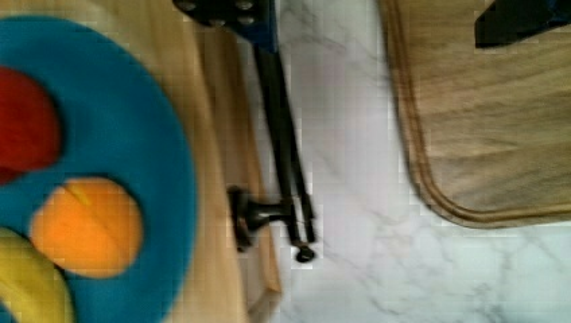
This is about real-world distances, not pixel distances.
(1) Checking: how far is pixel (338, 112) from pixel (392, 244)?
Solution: approximately 0.133 meters
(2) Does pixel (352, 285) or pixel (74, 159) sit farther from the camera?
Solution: pixel (352, 285)
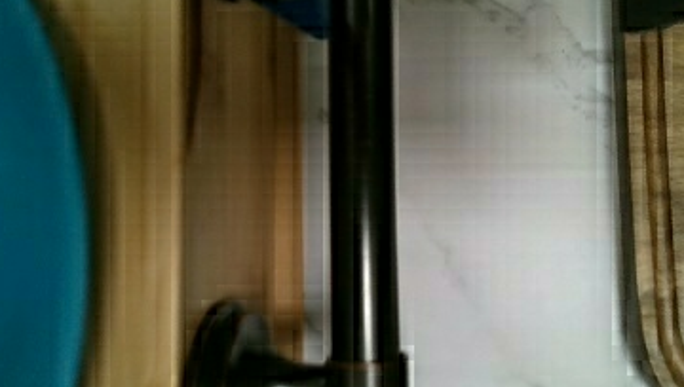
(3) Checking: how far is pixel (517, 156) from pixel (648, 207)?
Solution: approximately 0.056 meters
